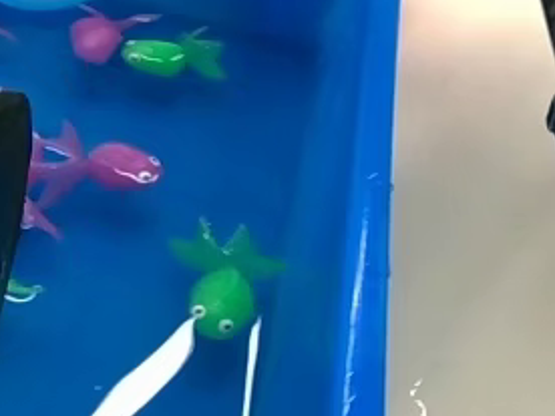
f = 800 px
1. How far from the camera would you say point <308, 83> is, in centimeters? Roughly is fine. Just the number.
30
2. depth of point <179, 23>
In centimeters, please. Roughly is fine. Just the number.
30
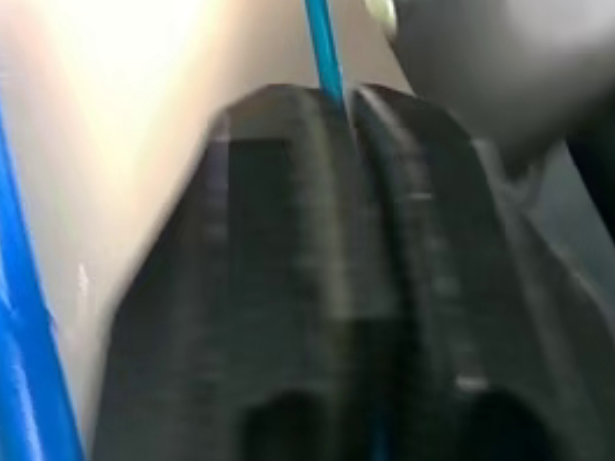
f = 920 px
3. How far from the camera would you say point <124, 345> is, in centimeters? Roughly is fine. Just the number.
6
4. depth of point <571, 334>
In centimeters, please. Roughly is fine. Just the number.
6
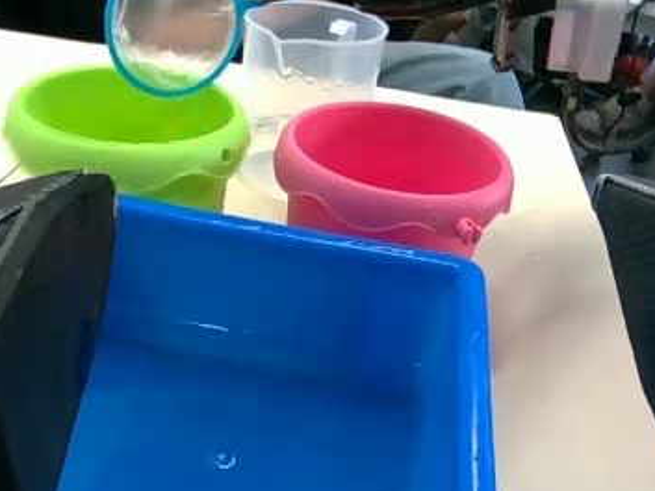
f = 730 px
5. How far from the camera would you say point <58, 165> is, in centimeters? Roughly is fine. Just the number.
30
6. depth of point <457, 460>
In centimeters, please. Roughly is fine. Just the number.
20
